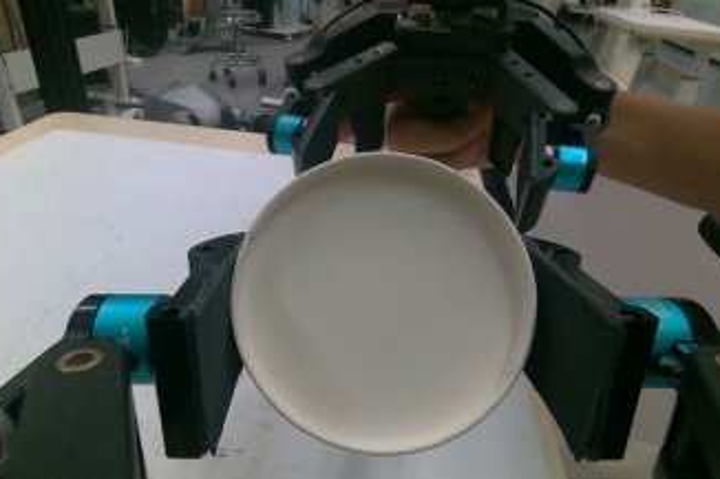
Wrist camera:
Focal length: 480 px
- How wide is the white cup seen at [385, 296] where the fingers would close on it? Report lengths in cm.
- approx. 5.3 centimeters
- What depth would a depth sensor at the camera report for the white cup seen at [385, 296]? Report lengths in cm.
- approx. 8.8 centimeters
